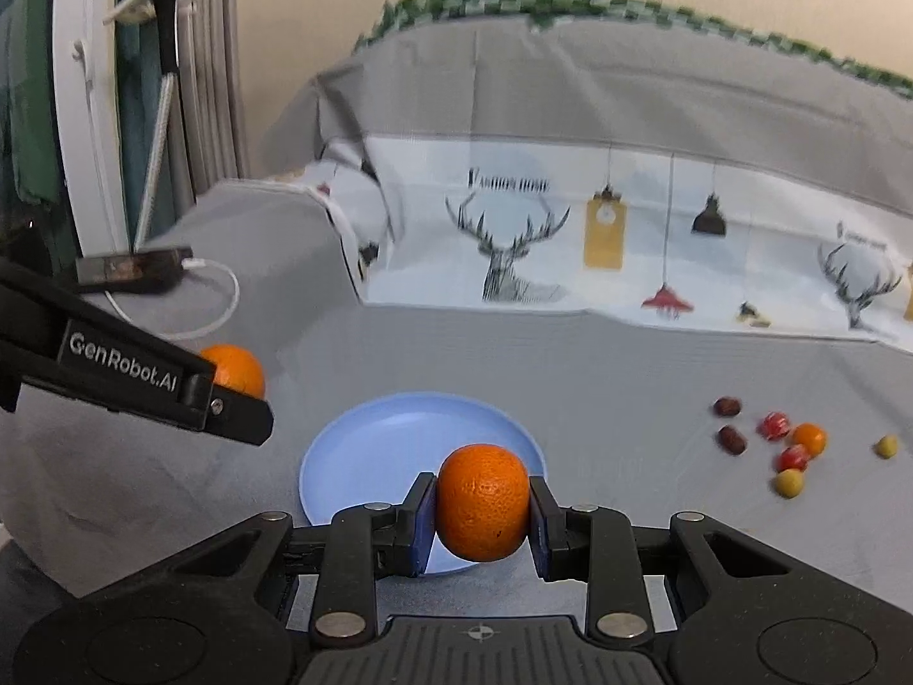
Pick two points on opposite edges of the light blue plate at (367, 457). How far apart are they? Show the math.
True span: about 19.6 cm
Edge pixels: (300, 471), (518, 425)
Span in pixels = sqrt((518 - 300)^2 + (471 - 425)^2) = 223 px
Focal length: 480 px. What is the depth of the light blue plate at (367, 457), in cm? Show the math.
Depth = focal length * true span / span in pixels = 480 * 19.6 / 223 = 42.2 cm
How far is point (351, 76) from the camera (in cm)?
68.0
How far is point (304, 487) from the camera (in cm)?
35.4
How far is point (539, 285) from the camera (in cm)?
70.4
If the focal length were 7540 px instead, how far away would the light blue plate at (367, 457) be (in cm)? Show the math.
Depth = focal length * true span / span in pixels = 7540 * 19.6 / 223 = 662.7 cm
